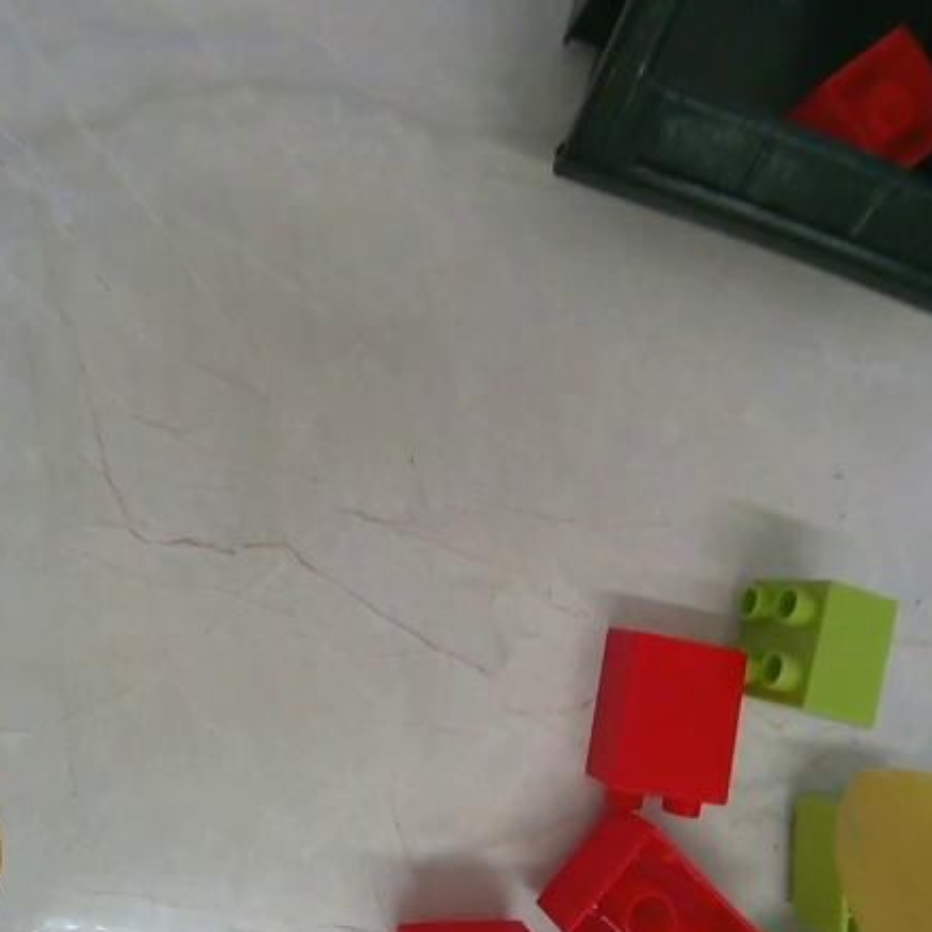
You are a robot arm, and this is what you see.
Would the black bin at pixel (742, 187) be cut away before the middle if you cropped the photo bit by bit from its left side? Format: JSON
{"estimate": "no"}
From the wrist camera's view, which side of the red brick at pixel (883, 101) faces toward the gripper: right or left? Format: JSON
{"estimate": "left"}
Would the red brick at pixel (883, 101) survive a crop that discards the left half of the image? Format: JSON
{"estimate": "yes"}
